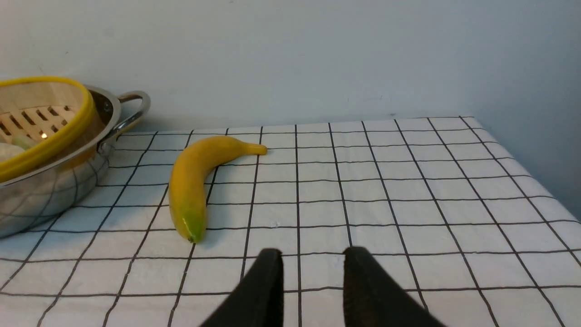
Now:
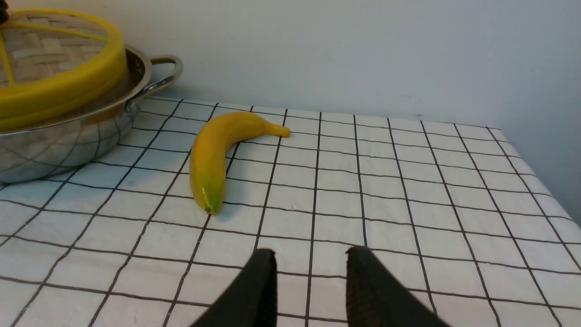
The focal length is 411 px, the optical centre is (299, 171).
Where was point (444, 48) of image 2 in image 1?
[406, 46]
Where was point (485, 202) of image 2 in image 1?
[466, 191]
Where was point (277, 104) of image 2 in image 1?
[252, 122]
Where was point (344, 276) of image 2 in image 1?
[333, 286]
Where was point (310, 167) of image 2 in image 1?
[291, 181]
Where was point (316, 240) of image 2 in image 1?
[302, 253]
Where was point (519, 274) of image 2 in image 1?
[507, 259]
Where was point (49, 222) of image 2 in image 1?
[34, 273]
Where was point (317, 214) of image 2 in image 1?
[301, 228]
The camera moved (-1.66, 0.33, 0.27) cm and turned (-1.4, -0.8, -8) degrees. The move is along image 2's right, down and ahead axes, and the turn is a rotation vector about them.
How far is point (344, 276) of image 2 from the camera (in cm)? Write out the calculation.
Same point in image 1: (333, 286)
Lens distortion: small
With the camera's turn undone = (333, 286) rotated by (1.4, 0.8, 8) degrees = (323, 279)
Shift in x = 323 - 344 = -21 px
Pixels from centre = 323 - 299 = 24 px
Depth = (focal length × move right - pixels from centre × move ahead) / shift = (411 × (-1.66) - 24 × 0.27) / (-21) = (-682.26 - 6.48) / (-21) = -688.74 / (-21) = 32.8 cm
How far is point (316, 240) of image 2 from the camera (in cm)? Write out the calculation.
Same point in image 1: (302, 253)
Lens distortion: small
With the camera's turn undone = (302, 253) rotated by (1.4, 0.8, 8) degrees = (297, 243)
Shift in x = 297 - 316 = -19 px
Pixels from centre = 297 - 299 = -2 px
Depth = (focal length × move right - pixels from centre × move ahead) / shift = (411 × (-1.66) - (-2) × 0.27) / (-19) = (-682.26 - (-0.54)) / (-19) = -681.72 / (-19) = 35.9 cm
